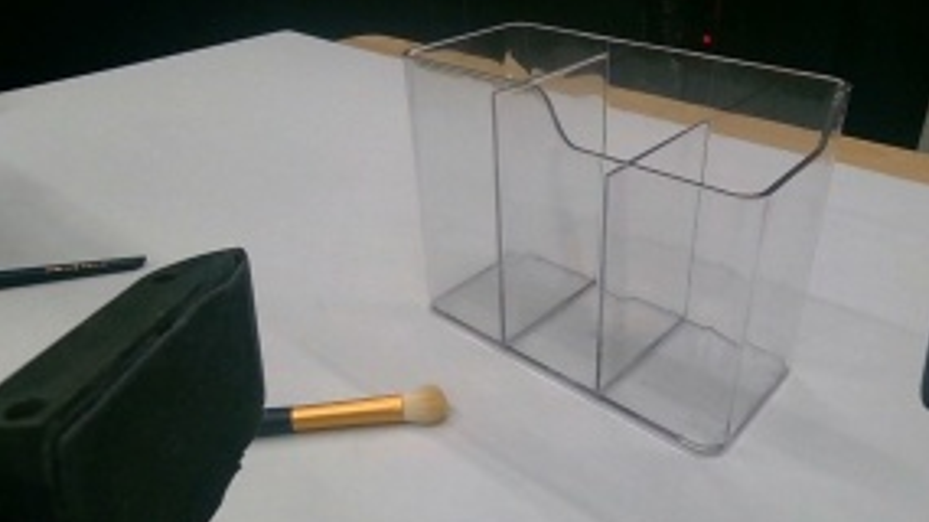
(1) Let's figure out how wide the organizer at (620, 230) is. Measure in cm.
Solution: around 13.2 cm
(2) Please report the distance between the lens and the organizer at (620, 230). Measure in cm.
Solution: around 19.7 cm
